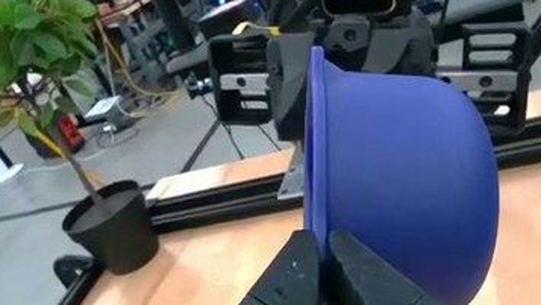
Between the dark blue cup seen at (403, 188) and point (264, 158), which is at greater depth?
point (264, 158)

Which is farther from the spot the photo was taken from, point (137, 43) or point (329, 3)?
point (137, 43)

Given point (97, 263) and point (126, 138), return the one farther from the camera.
point (126, 138)

